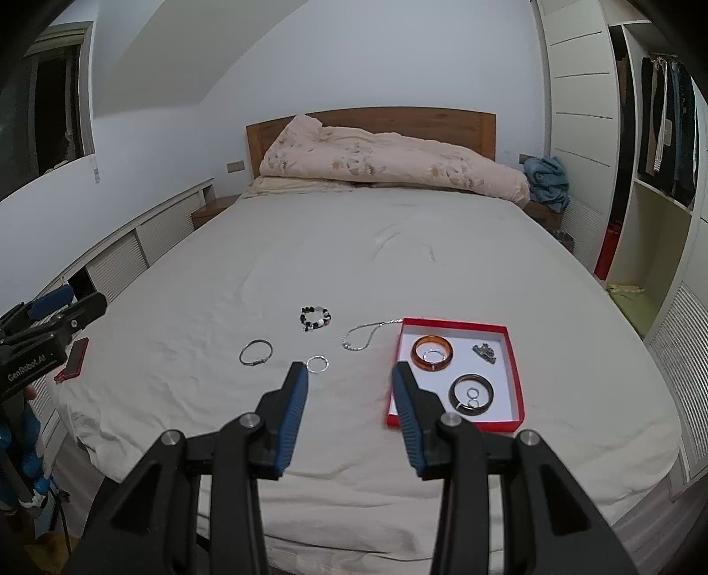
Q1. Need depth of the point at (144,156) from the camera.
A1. Roughly 123 cm

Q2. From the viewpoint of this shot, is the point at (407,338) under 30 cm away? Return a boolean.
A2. False

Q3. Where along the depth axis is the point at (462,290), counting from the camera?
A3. Roughly 63 cm

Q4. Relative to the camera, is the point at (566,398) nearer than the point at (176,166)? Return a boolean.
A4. True

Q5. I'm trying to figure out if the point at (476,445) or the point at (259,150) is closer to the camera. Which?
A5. The point at (476,445)

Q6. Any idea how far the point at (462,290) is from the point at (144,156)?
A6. Roughly 196 cm

